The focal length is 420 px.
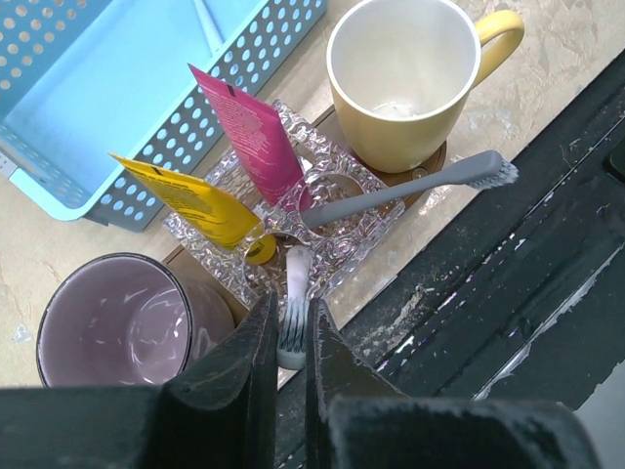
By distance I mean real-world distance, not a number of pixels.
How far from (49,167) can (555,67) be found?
431mm

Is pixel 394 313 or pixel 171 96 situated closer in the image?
pixel 394 313

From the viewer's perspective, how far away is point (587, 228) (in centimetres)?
31.1

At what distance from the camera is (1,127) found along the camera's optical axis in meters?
0.366

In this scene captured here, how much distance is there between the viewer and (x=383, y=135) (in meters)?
0.235

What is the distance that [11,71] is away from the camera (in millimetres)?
384

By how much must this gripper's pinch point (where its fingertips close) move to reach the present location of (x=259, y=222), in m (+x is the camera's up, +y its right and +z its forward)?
(0.032, -0.024, 0.089)

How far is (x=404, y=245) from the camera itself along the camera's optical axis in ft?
1.083

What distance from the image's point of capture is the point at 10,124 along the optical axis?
1.302ft

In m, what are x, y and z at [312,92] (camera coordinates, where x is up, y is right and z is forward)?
(0.125, 0.000, 0.371)

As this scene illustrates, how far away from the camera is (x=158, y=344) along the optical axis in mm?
297

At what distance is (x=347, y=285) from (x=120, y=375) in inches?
6.67

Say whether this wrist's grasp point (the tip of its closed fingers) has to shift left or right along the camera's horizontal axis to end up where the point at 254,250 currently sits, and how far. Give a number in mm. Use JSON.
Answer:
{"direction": "left", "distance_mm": 26}

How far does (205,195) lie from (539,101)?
0.299 meters

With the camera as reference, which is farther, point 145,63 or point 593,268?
point 145,63

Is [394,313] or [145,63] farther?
[145,63]

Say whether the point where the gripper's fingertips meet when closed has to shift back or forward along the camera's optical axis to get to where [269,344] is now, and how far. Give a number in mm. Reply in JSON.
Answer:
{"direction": "back", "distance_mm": 50}

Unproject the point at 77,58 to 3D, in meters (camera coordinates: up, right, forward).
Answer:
(0.171, -0.229, 0.409)

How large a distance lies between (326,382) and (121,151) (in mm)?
362

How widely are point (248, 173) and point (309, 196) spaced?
37 millimetres

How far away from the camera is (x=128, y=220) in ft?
1.081

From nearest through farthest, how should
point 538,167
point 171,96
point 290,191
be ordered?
1. point 290,191
2. point 538,167
3. point 171,96

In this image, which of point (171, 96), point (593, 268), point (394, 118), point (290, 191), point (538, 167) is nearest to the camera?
point (394, 118)

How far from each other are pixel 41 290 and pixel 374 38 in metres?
0.333

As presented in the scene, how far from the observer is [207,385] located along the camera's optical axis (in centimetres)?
7.5

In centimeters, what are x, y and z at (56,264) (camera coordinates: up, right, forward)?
(-2.6, -22.1, 36.3)

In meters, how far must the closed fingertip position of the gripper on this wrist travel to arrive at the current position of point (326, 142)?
0.121
